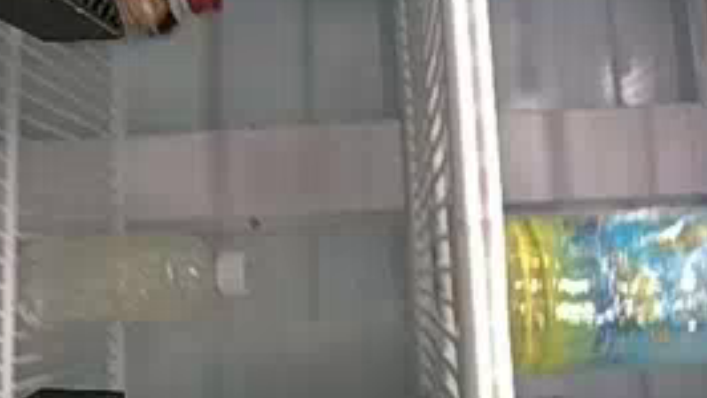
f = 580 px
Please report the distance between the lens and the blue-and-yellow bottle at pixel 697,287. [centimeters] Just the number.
21.8
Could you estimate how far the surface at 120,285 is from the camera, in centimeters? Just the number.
37.9
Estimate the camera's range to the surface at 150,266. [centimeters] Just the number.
38.2
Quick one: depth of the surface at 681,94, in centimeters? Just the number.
54.6
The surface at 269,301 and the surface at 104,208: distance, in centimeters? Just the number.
18.0
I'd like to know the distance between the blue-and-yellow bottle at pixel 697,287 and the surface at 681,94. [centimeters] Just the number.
39.6
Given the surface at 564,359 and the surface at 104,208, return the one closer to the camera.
surface at 564,359
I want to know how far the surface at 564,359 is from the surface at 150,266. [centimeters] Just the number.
26.9
